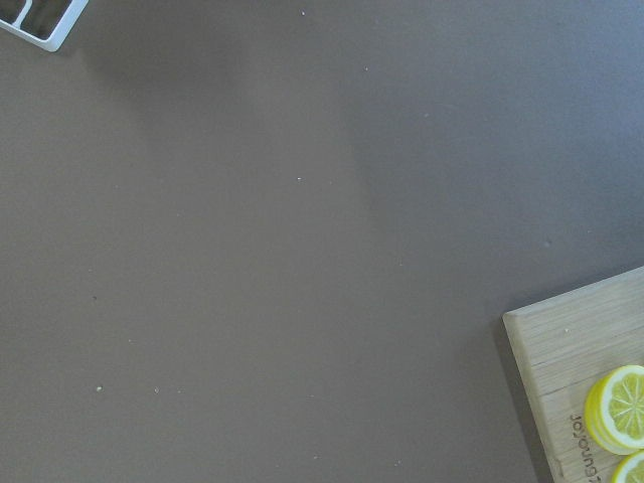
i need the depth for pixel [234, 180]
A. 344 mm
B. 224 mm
A. 344 mm
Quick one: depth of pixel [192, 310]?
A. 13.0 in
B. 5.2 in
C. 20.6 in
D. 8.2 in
A. 13.0 in
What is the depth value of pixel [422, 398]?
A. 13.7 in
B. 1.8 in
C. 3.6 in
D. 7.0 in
A. 13.7 in
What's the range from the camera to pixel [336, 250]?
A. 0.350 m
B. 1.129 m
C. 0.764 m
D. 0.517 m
A. 0.350 m
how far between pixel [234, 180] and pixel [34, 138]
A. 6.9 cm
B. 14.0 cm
B. 14.0 cm
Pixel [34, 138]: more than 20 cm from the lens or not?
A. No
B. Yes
B. Yes
